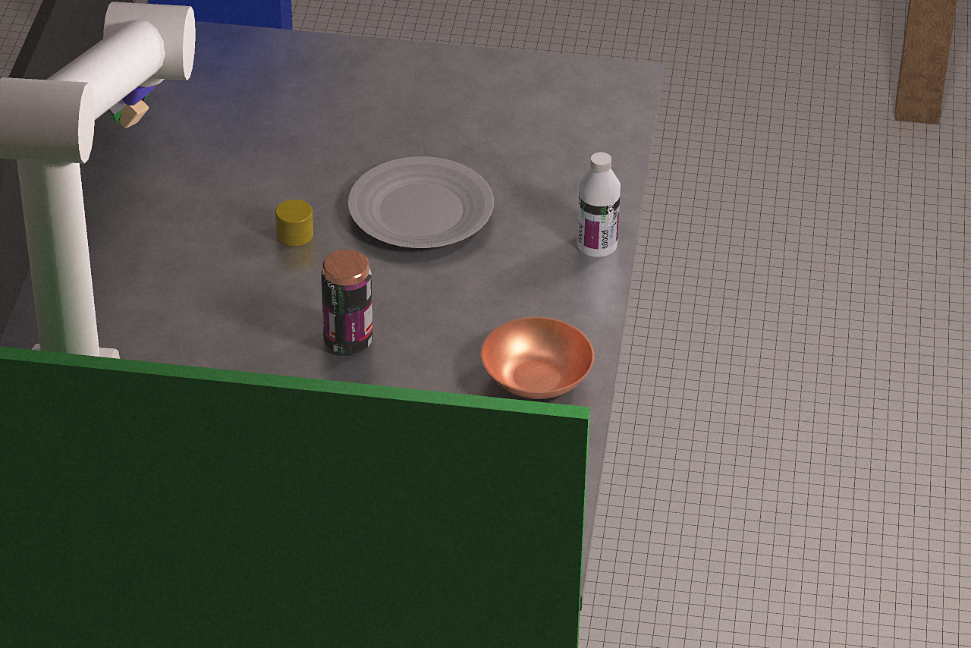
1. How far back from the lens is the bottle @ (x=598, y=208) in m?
around 4.04 metres
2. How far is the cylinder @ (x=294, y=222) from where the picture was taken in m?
around 4.08 metres
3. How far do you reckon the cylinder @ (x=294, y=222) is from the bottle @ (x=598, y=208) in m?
around 0.45 metres
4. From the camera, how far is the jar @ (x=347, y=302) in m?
around 3.86 metres
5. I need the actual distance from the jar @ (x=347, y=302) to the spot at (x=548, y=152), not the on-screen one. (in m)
around 0.57 metres
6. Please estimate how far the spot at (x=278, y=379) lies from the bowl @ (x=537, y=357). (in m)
around 0.81 metres
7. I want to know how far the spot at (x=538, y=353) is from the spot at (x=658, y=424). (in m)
around 1.11 metres
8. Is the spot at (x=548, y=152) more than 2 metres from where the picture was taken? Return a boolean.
true
